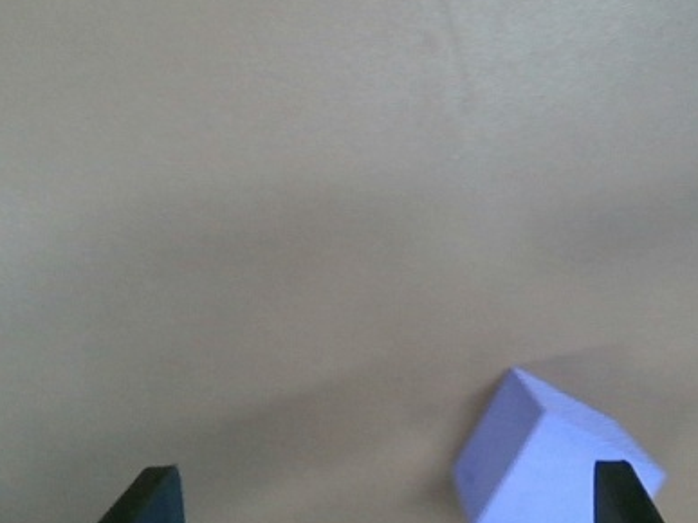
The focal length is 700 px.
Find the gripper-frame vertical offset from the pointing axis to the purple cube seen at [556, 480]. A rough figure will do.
59mm down
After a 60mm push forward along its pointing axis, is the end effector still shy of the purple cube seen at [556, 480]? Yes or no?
yes
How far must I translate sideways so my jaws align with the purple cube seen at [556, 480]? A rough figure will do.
61mm to the right
